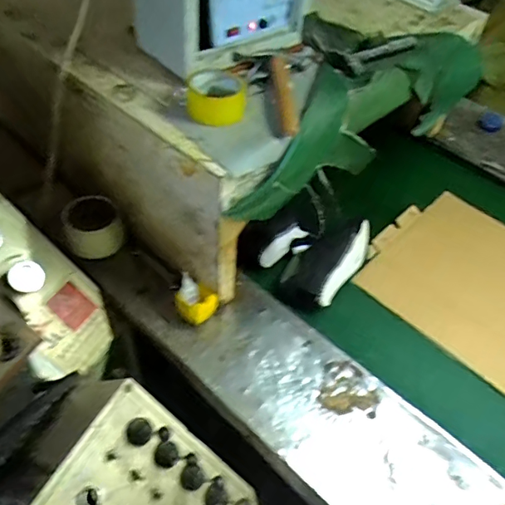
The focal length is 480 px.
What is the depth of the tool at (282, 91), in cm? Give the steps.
Opposite edges: (275, 55), (292, 136)
Actual span across the view ~ 14.2 cm
Span in the image = sqrt((292 - 275)**2 + (136 - 55)**2) = 83 px
Distance from the camera = focal length * actual span / span in the image = 480 * 14.2 / 83 = 82.1 cm
